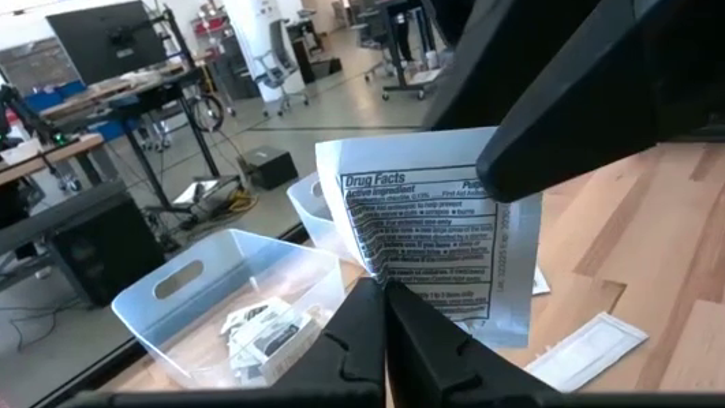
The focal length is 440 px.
[request] Depth reading at the surface at (88, 273) in cm? Roughly is fine. Format: JSON
[reply] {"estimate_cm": 240}
[request] Compare the surface at (399, 355) with the surface at (74, 238): which one is closer to the camera? Format: JSON
[reply] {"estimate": "surface at (399, 355)"}
[request] Find the distance between the surface at (417, 204) and the camera. (in cm) Roughly is fine. Format: JSON
[reply] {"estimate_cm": 10}
[request] The surface at (171, 89) — depth in cm? Roughly is fine. Format: JSON
[reply] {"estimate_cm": 306}
[request] please estimate depth for the surface at (127, 362)
(in cm) Roughly is fine. Format: JSON
[reply] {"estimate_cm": 43}
[request] What's the camera's distance to the surface at (302, 204) in cm? Roughly is fine. Format: JSON
[reply] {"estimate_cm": 53}
